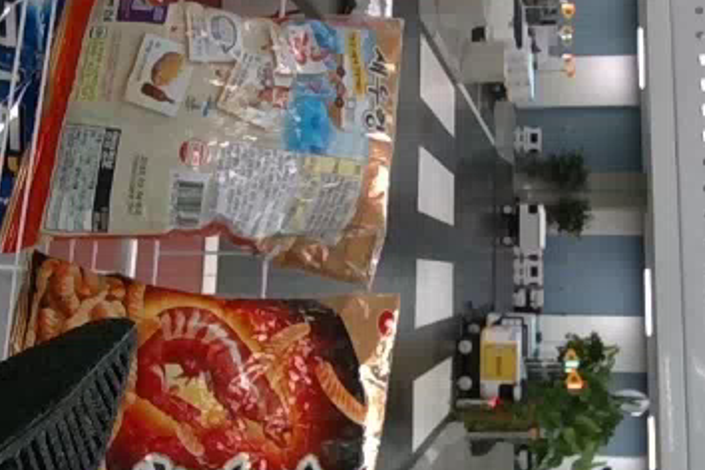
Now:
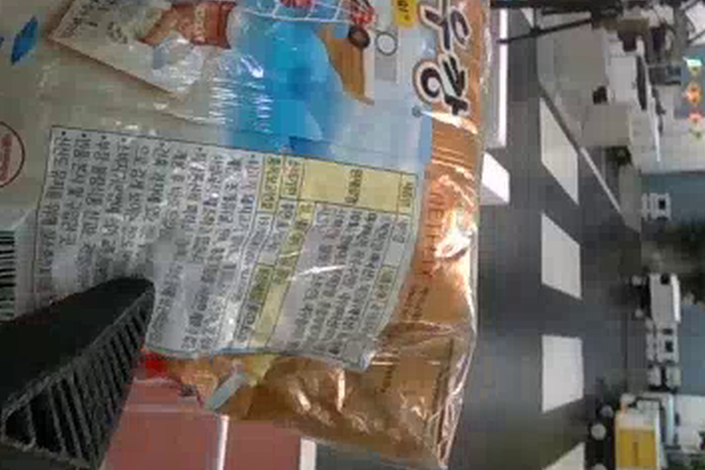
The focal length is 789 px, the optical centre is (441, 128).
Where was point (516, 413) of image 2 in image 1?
hidden
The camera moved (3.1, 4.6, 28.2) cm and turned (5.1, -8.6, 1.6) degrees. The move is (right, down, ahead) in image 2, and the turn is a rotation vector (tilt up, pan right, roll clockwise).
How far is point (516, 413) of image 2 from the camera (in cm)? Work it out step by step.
Match in image 1: hidden, so can't triangulate
Depth ≈ 476.6 cm
